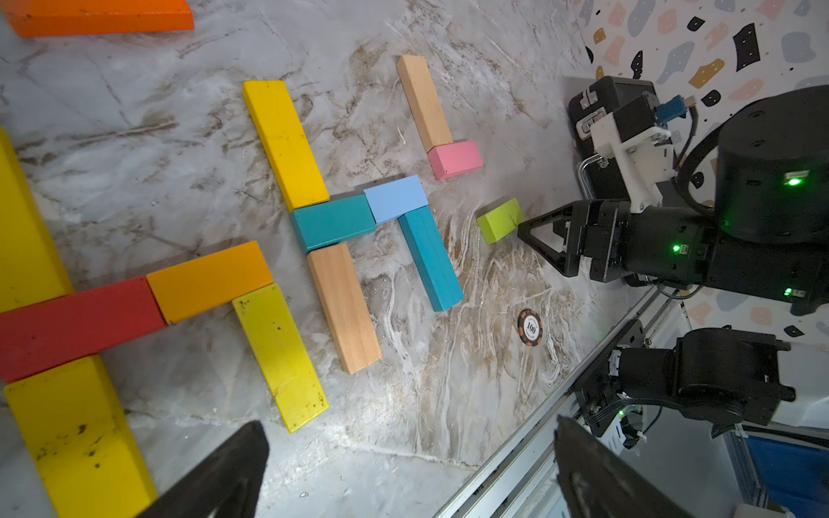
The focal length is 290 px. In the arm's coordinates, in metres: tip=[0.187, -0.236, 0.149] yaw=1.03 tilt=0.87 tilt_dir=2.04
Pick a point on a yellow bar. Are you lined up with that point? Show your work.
Yellow bar: pixel (263, 311)
Spot straight below the gripper: (313, 387)
Offset right in the image ≈ -0.035 m
Offset up in the image ≈ 0.045 m
Image right, in the arm's axes = (cos(yaw), sin(yaw)) = (cos(1.03), sin(1.03)) = (0.515, 0.857)
Image up, in the arm's axes = (-sin(yaw), cos(yaw)) = (-0.857, 0.515)
Move = offset right × image right + offset up × image up = -0.035 × (0.515, 0.857) + 0.045 × (-0.857, 0.515) = (-0.057, -0.007) m
Target = tip + move = (0.187, -0.236) + (-0.057, -0.007) = (0.130, -0.243) m
Distance to move = √((-0.057)² + (-0.007)²) = 0.057 m
Lined up (within 0.02 m)? 0.057 ≥ 0.02, so no
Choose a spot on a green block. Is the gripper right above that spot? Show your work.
Green block: pixel (499, 222)
Spot straight below the gripper: (313, 387)
Offset right in the image ≈ 0.188 m
Offset up in the image ≈ 0.149 m
Image right, in the arm's axes = (cos(yaw), sin(yaw)) = (cos(1.03), sin(1.03)) = (0.515, 0.857)
Image up, in the arm's axes = (-sin(yaw), cos(yaw)) = (-0.857, 0.515)
Move = offset right × image right + offset up × image up = 0.188 × (0.515, 0.857) + 0.149 × (-0.857, 0.515) = (-0.031, 0.238) m
Target = tip + move = (0.187, -0.236) + (-0.031, 0.238) = (0.156, 0.002) m
Distance to move = √((-0.031)² + 0.238²) = 0.240 m
Lined up (within 0.02 m)? 0.240 ≥ 0.02, so no
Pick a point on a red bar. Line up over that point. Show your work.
Red bar: pixel (64, 337)
Spot straight below the gripper: (313, 387)
Offset right in the image ≈ -0.122 m
Offset up in the image ≈ 0.030 m
Image right, in the arm's axes = (cos(yaw), sin(yaw)) = (cos(1.03), sin(1.03)) = (0.515, 0.857)
Image up, in the arm's axes = (-sin(yaw), cos(yaw)) = (-0.857, 0.515)
Move = offset right × image right + offset up × image up = -0.122 × (0.515, 0.857) + 0.030 × (-0.857, 0.515) = (-0.089, -0.089) m
Target = tip + move = (0.187, -0.236) + (-0.089, -0.089) = (0.098, -0.325) m
Distance to move = √((-0.089)² + (-0.089)²) = 0.126 m
Lined up before the move (within 0.02 m)? 0.126 ≥ 0.02, so no
